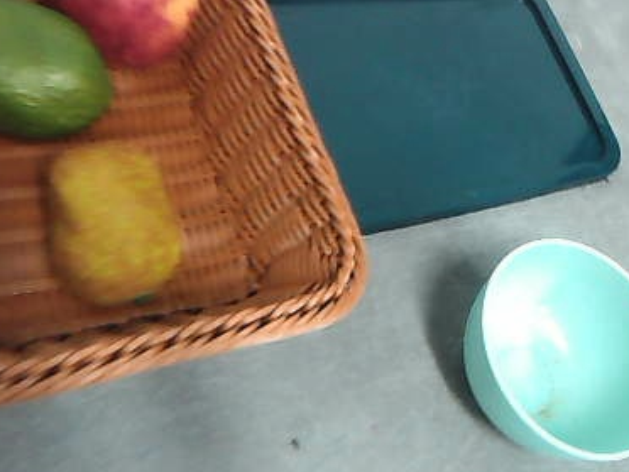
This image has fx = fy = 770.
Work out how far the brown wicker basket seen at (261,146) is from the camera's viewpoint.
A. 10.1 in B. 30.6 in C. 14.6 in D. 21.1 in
C
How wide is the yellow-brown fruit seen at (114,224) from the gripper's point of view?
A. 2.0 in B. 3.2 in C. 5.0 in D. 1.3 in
A
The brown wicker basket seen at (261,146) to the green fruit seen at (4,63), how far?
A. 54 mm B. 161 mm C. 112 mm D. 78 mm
C
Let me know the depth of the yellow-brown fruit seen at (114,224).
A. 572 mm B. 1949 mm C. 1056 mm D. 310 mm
D
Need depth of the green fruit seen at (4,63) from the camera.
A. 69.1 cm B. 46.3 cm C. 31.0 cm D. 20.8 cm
C
